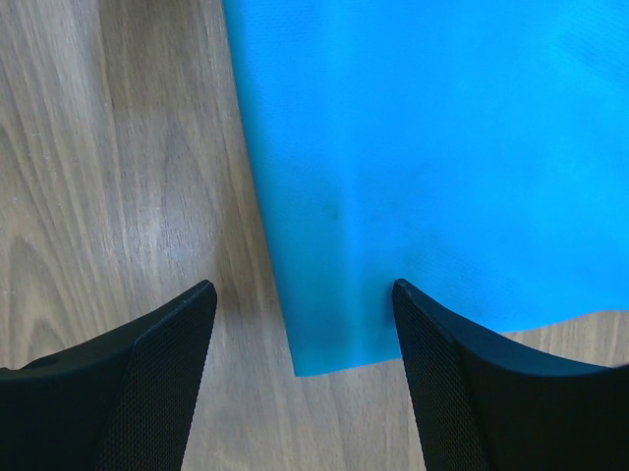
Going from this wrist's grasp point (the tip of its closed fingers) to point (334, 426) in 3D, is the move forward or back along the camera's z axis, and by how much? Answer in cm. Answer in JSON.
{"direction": "forward", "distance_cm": 3.2}

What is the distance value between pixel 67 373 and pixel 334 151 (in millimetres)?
111

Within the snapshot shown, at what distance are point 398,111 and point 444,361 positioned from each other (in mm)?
96

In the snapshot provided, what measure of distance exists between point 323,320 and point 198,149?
86 millimetres

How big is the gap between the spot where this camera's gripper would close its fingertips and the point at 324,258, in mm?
16

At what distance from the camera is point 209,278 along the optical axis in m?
0.161

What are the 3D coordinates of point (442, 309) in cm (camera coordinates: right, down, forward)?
(3.6, 2.1, 11.0)

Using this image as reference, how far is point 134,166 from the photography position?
0.490 feet

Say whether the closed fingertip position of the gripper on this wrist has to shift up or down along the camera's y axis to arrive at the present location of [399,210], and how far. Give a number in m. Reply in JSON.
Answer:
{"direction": "up", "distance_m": 0.031}

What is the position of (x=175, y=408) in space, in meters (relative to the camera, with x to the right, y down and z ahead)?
(-0.040, 0.049, 0.109)

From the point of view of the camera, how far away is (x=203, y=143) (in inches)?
5.90

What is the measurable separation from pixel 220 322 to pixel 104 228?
0.061 m

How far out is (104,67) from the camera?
0.463 feet

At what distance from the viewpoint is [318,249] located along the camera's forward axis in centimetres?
15.5

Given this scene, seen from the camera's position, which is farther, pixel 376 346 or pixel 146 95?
pixel 376 346

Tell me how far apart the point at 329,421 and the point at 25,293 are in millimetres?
143

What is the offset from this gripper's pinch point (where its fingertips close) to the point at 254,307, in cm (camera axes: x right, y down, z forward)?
(-2.1, 1.0, 1.7)

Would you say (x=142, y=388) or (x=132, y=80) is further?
(x=132, y=80)

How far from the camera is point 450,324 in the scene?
97mm

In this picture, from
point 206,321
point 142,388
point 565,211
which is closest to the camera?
point 142,388

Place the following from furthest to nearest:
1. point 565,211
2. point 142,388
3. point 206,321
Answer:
point 565,211 → point 206,321 → point 142,388

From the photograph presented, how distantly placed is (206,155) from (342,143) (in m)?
0.053

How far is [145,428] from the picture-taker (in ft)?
0.297

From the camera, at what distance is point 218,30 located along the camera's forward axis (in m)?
0.142

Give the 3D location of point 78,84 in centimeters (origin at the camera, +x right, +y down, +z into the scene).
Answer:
(-8.9, -5.7, 14.2)

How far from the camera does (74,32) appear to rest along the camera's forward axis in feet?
0.453
